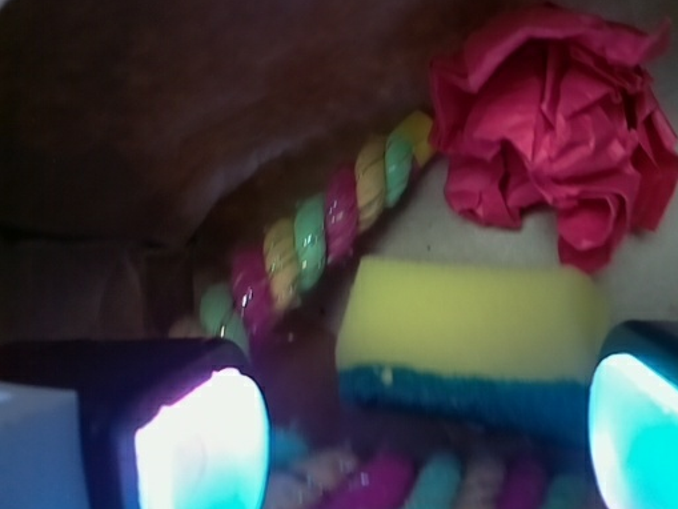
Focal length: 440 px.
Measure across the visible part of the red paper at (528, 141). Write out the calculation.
Physical size ≈ 5.3 cm
Edge pixels: (441, 151), (671, 127)
Size in the image = √((671 - 441)² + (151 - 127)²) = 231 px
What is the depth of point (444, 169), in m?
0.128
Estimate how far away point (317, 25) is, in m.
0.098
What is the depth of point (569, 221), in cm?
9.4
